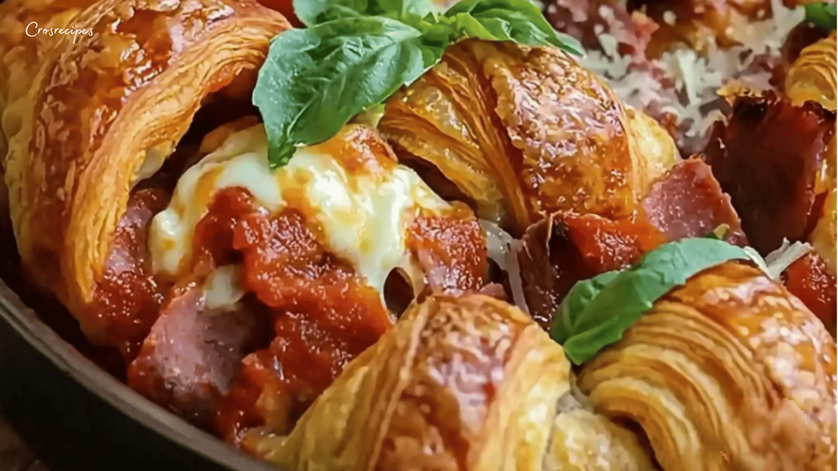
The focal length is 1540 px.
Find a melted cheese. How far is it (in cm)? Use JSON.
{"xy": [307, 189], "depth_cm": 35.5}
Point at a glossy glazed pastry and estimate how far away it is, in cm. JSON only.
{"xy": [525, 136], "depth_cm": 37.0}
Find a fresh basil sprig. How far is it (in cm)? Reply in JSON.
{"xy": [632, 292], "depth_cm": 34.2}
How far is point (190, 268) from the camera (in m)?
0.357
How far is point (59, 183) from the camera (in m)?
0.353
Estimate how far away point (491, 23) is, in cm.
37.4
